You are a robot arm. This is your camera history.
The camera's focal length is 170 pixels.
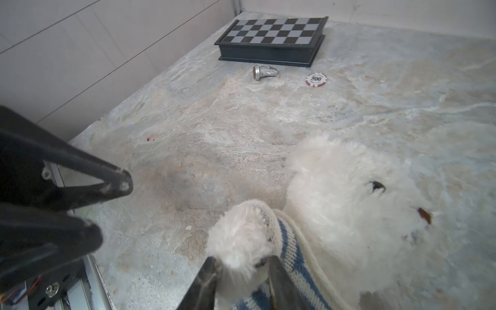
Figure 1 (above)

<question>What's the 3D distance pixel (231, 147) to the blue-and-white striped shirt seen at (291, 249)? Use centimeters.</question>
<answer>23.1</answer>
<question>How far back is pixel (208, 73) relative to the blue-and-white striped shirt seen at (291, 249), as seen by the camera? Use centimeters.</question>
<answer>35.4</answer>
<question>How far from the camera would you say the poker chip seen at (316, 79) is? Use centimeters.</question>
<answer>35.4</answer>
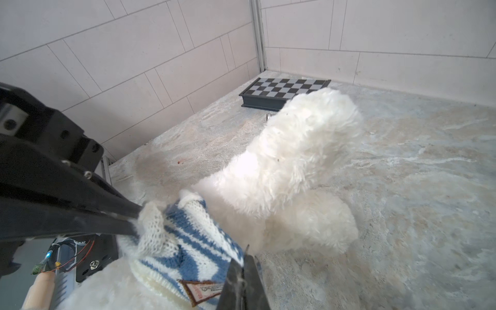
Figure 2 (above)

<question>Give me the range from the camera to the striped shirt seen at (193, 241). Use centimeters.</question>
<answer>10.1</answer>
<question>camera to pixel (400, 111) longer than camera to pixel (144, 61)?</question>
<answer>no</answer>
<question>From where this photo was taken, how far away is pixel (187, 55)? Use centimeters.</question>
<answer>62.0</answer>
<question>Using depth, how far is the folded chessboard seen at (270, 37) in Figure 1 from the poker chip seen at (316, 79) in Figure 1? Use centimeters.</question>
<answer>15.2</answer>
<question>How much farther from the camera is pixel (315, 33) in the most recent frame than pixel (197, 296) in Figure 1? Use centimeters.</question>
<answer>49.5</answer>
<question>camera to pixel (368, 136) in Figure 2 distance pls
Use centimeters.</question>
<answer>37.6</answer>
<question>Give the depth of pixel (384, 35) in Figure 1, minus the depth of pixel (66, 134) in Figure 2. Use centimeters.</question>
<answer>25.6</answer>
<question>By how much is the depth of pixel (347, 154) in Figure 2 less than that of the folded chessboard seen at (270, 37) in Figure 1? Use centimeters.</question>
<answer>27.2</answer>
